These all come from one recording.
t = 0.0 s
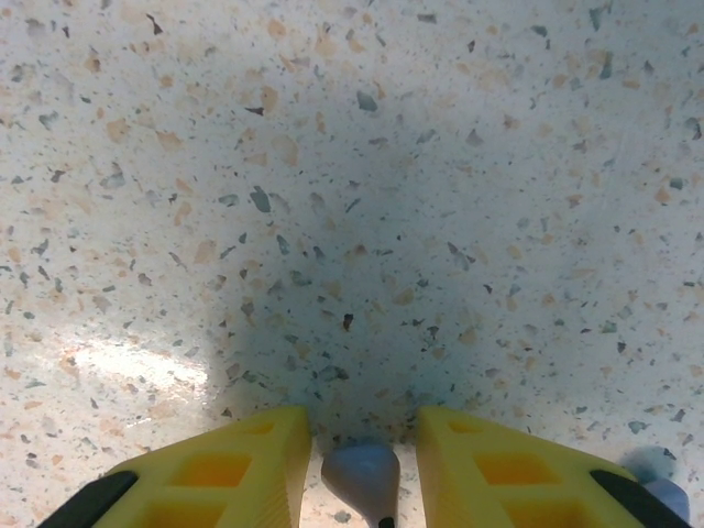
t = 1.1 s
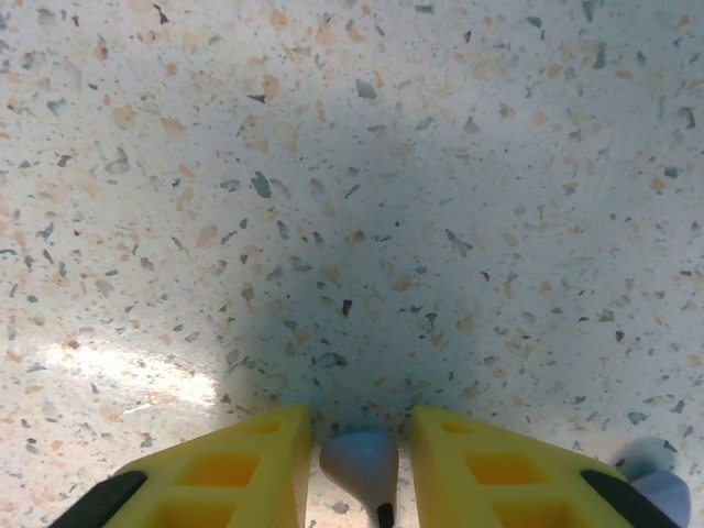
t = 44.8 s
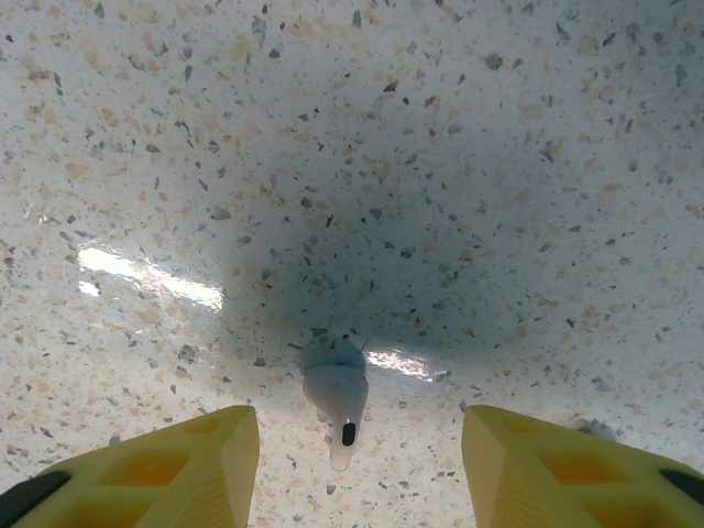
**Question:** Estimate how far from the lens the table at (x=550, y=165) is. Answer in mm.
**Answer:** 99

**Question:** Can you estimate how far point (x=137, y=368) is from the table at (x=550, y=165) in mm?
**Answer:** 114

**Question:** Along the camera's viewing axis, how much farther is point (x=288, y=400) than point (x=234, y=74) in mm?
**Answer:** 23

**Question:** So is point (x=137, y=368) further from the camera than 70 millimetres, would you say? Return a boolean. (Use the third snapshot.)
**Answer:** true

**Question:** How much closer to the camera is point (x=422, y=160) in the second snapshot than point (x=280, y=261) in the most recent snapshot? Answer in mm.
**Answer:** 21

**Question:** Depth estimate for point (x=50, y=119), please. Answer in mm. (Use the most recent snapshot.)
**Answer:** 94

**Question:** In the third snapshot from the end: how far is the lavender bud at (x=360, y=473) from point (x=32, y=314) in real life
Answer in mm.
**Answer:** 72

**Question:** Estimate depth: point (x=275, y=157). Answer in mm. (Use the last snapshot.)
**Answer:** 97

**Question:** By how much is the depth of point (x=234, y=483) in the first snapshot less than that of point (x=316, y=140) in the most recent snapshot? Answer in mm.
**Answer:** 25

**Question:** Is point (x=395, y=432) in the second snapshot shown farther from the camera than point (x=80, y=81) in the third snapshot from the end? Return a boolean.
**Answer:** true

